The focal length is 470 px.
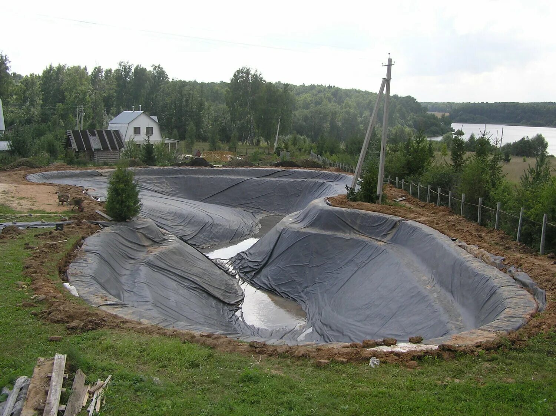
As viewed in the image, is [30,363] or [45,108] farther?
[45,108]

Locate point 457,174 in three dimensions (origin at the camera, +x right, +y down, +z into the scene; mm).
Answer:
(8594, -1605, 22266)

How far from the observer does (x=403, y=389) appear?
20.3ft

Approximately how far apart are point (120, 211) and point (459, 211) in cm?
1330

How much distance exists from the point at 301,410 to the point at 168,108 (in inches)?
2607

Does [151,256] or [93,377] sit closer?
[93,377]

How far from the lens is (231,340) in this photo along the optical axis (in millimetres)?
8383

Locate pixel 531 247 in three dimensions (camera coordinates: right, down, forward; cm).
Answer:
(744, 116, 1366)

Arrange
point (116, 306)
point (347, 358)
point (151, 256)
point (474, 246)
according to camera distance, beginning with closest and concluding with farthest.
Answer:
point (347, 358)
point (116, 306)
point (474, 246)
point (151, 256)

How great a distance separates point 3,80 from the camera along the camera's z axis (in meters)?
52.6

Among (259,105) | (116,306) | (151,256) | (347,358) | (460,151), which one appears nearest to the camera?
(347,358)

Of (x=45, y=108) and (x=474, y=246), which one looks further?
(x=45, y=108)

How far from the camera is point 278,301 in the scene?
16.1 m

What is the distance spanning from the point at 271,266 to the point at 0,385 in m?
12.6

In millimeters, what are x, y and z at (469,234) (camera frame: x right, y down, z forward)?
(5948, 813, 14484)

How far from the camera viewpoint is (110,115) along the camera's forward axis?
239 ft

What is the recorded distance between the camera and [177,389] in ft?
20.0

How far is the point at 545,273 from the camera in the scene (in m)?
10.8

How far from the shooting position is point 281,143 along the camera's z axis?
5700 cm

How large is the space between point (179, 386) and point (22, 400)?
1853 millimetres

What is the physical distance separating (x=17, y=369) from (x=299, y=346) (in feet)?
14.4

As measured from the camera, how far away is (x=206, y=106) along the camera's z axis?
230ft

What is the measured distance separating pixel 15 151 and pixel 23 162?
17.9ft
